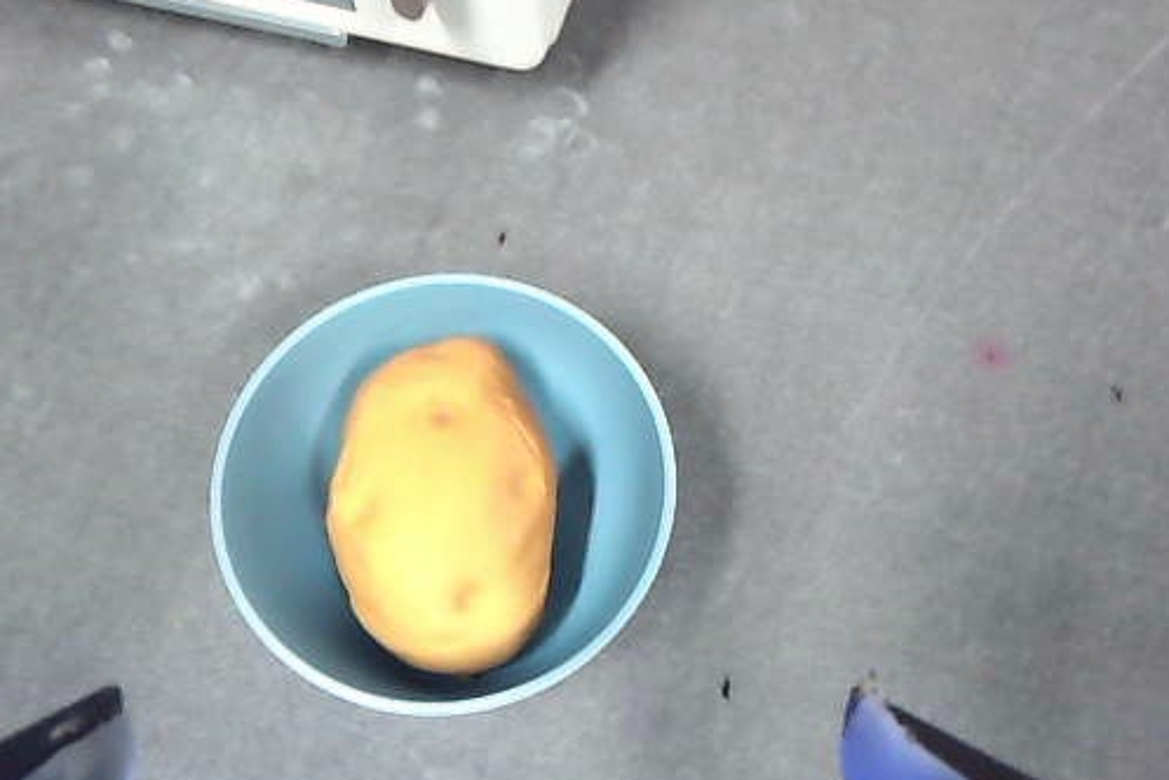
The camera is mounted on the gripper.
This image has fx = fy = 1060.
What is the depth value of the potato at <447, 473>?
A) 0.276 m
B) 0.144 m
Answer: A
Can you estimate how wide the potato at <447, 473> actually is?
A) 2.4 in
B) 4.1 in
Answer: A
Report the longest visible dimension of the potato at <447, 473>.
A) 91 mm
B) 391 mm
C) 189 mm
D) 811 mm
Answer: A
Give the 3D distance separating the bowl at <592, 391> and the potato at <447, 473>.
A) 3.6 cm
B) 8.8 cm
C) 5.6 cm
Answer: C
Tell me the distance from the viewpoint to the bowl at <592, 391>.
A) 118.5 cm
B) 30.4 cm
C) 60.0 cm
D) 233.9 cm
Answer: B
